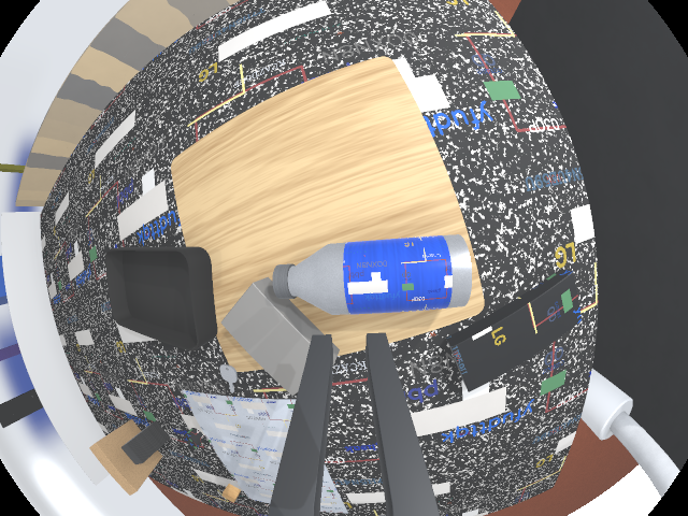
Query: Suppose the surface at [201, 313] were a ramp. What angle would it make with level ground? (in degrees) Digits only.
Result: 90
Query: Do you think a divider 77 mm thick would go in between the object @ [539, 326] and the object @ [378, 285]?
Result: No.
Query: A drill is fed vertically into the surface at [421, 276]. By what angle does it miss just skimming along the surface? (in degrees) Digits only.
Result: 85
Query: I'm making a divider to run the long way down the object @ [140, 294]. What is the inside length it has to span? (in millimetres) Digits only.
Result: 203
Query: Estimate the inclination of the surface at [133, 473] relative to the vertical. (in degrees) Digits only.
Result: 37
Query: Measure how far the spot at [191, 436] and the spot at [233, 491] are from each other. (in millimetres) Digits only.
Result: 171
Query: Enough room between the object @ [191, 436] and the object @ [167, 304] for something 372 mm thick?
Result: No.
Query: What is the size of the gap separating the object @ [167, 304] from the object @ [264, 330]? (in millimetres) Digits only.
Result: 32
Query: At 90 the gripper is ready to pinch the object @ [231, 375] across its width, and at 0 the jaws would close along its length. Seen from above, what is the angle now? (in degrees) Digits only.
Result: 87
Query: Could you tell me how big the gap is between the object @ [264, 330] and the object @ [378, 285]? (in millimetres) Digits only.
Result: 9
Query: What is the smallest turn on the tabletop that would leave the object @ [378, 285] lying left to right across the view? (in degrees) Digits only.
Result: 5
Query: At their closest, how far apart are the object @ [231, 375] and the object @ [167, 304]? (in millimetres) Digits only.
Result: 34
